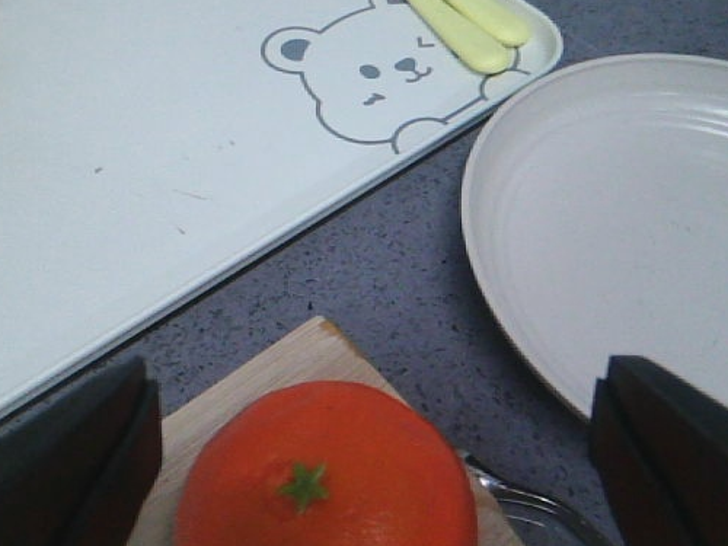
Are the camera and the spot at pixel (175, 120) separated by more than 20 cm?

yes

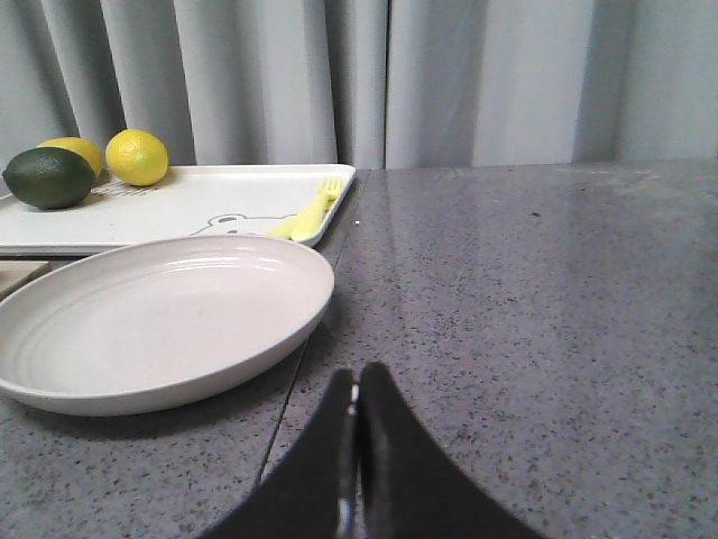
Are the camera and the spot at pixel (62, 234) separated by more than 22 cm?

yes

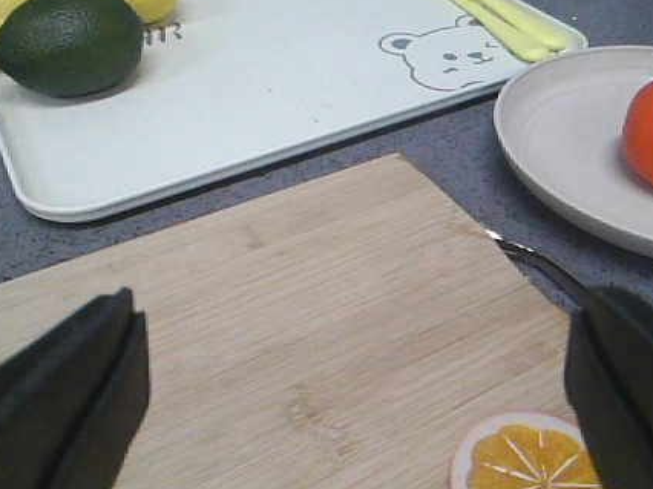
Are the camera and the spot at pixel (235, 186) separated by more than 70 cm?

no

